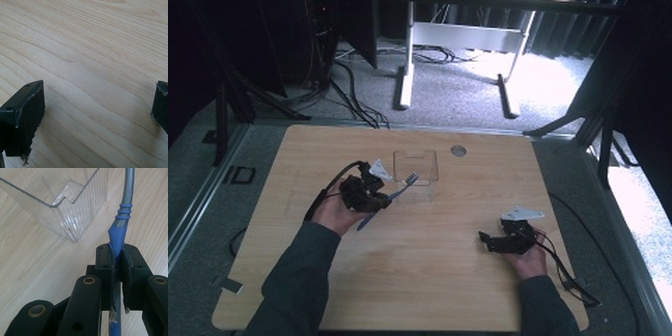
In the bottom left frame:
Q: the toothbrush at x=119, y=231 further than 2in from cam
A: yes
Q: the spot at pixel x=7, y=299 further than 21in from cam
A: no
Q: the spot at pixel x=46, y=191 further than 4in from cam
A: yes
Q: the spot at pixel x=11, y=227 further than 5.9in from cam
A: yes
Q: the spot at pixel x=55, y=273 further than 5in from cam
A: yes
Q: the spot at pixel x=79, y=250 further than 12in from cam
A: no
